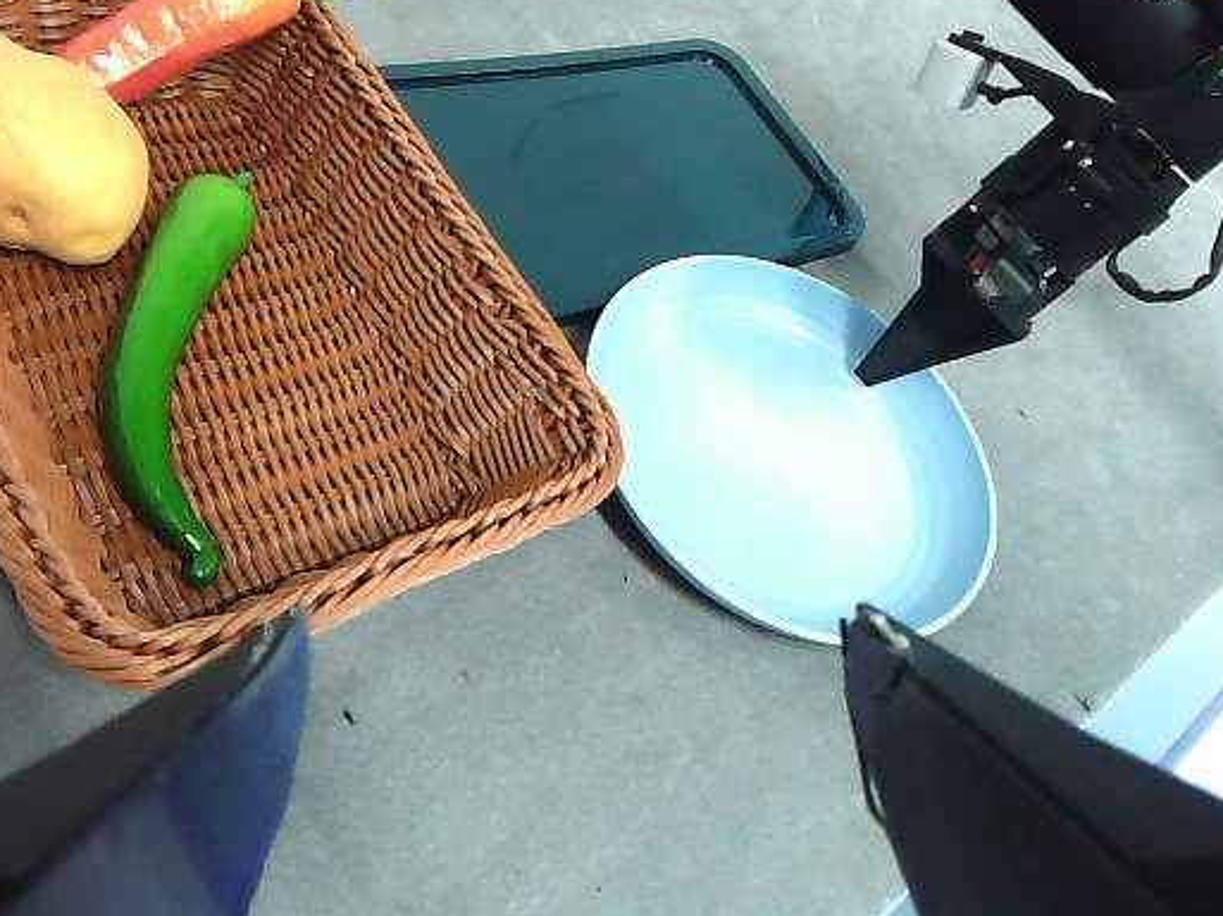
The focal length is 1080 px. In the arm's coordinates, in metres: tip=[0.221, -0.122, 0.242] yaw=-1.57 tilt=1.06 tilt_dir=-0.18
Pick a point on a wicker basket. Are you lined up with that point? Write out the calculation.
Wicker basket: pixel (494, 363)
Where the gripper would land if lowered vertically: below the image
Offset right in the image ≈ 0.026 m
Offset up in the image ≈ 0.210 m
Image right, in the arm's axes = (cos(yaw), sin(yaw)) = (cos(-1.57), sin(-1.57)) = (0.001, -1.000)
Image up, in the arm's axes = (-sin(yaw), cos(yaw)) = (1.000, 0.001)
Move = offset right · image right + offset up · image up = 0.026 · (0.001, -1.000) + 0.210 · (1.000, 0.001) = (0.210, -0.026) m
New position = tip + move = (0.221, -0.122) + (0.210, -0.026) = (0.431, -0.148) m
Length of the move = √(0.210² + (-0.026)²) = 0.212 m
Lined up (within 0.02 m)? 0.212 ≥ 0.02, so no
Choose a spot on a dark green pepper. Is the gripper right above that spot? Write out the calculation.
Dark green pepper: pixel (160, 363)
Where the gripper would land if lowered vertically: below the image
Offset right in the image ≈ -0.086 m
Offset up in the image ≈ 0.183 m
Image right, in the arm's axes = (cos(yaw), sin(yaw)) = (cos(-1.57), sin(-1.57)) = (0.001, -1.000)
Image up, in the arm's axes = (-sin(yaw), cos(yaw)) = (1.000, 0.001)
Move = offset right · image right + offset up · image up = -0.086 · (0.001, -1.000) + 0.183 · (1.000, 0.001) = (0.183, 0.086) m
New position = tip + move = (0.221, -0.122) + (0.183, 0.086) = (0.404, -0.036) m
Length of the move = √(0.183² + 0.086²) = 0.202 m
Lined up (within 0.02 m)? 0.202 ≥ 0.02, so no
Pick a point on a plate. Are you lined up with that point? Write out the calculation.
Plate: pixel (778, 452)
Where the gripper would land if lowered vertically: below the image
Offset right in the image ≈ 0.170 m
Offset up in the image ≈ 0.235 m
Image right, in the arm's axes = (cos(yaw), sin(yaw)) = (cos(-1.57), sin(-1.57)) = (0.001, -1.000)
Image up, in the arm's axes = (-sin(yaw), cos(yaw)) = (1.000, 0.001)
Move = offset right · image right + offset up · image up = 0.170 · (0.001, -1.000) + 0.235 · (1.000, 0.001) = (0.235, -0.170) m
New position = tip + move = (0.221, -0.122) + (0.235, -0.170) = (0.456, -0.292) m
Length of the move = √(0.235² + (-0.170)²) = 0.290 m
Lined up (within 0.02 m)? 0.290 ≥ 0.02, so no
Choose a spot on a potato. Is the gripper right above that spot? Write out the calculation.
Potato: pixel (10, 144)
Where the gripper would land if lowered vertically: below the image
Offset right in the image ≈ -0.144 m
Offset up in the image ≈ 0.228 m
Image right, in the arm's axes = (cos(yaw), sin(yaw)) = (cos(-1.57), sin(-1.57)) = (0.001, -1.000)
Image up, in the arm's axes = (-sin(yaw), cos(yaw)) = (1.000, 0.001)
Move = offset right · image right + offset up · image up = -0.144 · (0.001, -1.000) + 0.228 · (1.000, 0.001) = (0.228, 0.144) m
New position = tip + move = (0.221, -0.122) + (0.228, 0.144) = (0.449, 0.022) m
Length of the move = √(0.228² + 0.144²) = 0.270 m
Lined up (within 0.02 m)? 0.270 ≥ 0.02, so no
